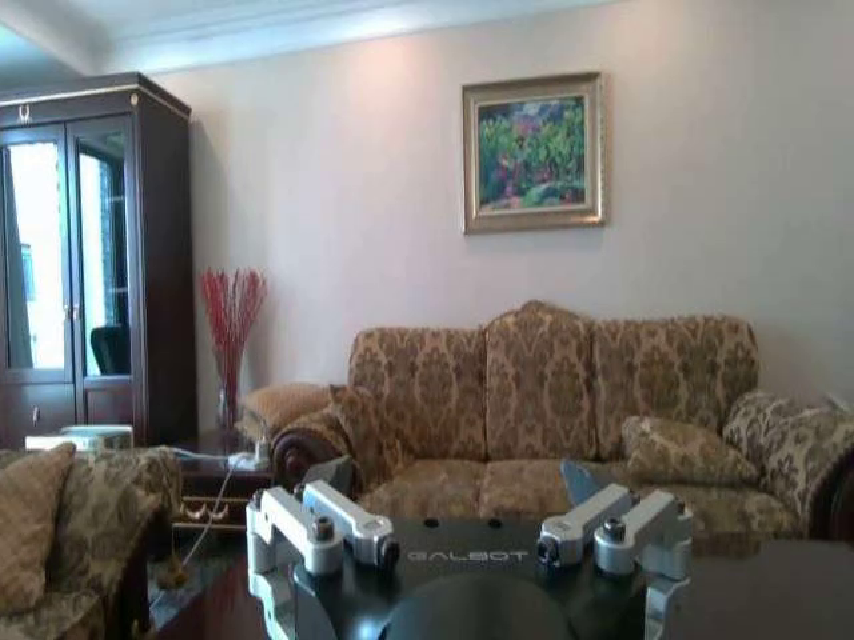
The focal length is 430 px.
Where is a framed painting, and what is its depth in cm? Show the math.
Location: (534, 151)
Edges: (463, 157), (604, 148)
Apparent size = sqrt((604 - 463)^2 + (157 - 148)^2) = 141 px
Actual size: about 77.8 cm
Depth = focal length * actual size / apparent size = 430 * 77.8 / 141 = 237.3 cm
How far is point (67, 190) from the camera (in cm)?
244.7
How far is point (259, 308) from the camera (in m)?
2.73
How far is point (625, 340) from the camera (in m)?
2.11
